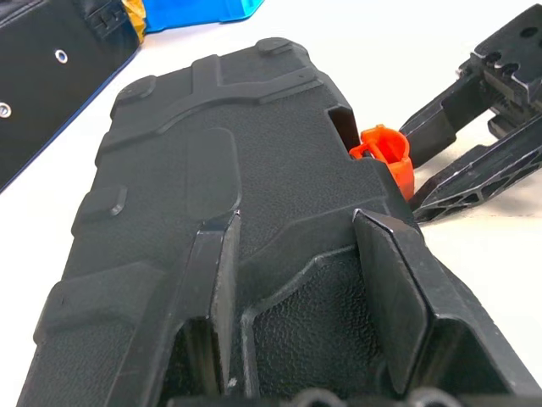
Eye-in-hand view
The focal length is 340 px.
* **nearer the camera, the spot at pixel x=217, y=138 or the spot at pixel x=307, y=301:** The spot at pixel x=307, y=301.
* **the black tool case at x=212, y=179 observed depth:** 139 millimetres.
* **the spot at pixel x=534, y=326 observed depth:** 125 millimetres.
* **lens-to-spot at pixel x=264, y=167 distance:** 136 millimetres.
* **the spot at pixel x=279, y=107 depth (from camera):** 164 millimetres.
* **the spot at pixel x=321, y=209 vs the spot at pixel x=285, y=329 nearer:** The spot at pixel x=285, y=329.
